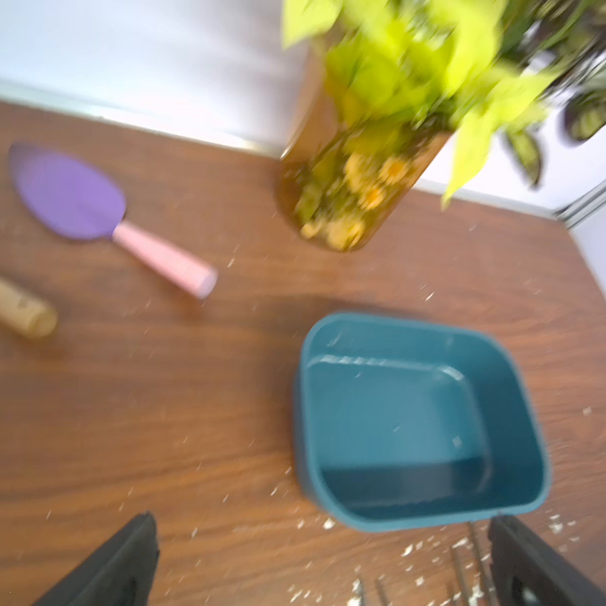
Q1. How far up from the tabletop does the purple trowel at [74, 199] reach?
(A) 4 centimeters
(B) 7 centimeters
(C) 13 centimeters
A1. A

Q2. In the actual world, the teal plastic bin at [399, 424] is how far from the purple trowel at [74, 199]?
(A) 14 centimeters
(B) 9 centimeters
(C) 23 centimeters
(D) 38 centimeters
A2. D

